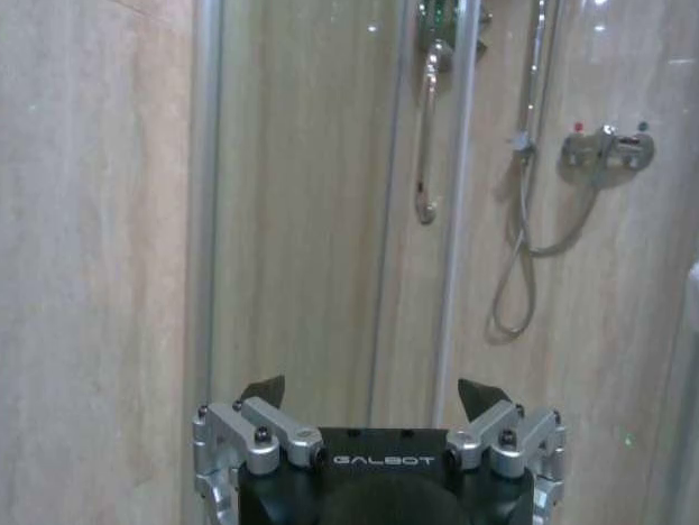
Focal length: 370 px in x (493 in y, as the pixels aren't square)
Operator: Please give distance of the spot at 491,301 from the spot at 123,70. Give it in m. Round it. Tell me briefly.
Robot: ~1.03 m
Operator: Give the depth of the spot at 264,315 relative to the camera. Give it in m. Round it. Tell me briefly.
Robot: 0.85 m.
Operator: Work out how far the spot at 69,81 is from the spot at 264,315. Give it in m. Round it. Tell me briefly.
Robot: Close to 0.47 m.
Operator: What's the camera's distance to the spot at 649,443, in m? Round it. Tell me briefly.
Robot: Roughly 0.93 m.
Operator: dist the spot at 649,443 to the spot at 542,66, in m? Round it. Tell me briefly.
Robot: The distance is about 0.82 m.
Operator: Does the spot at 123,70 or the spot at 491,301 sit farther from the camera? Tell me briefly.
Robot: The spot at 491,301 is deeper.
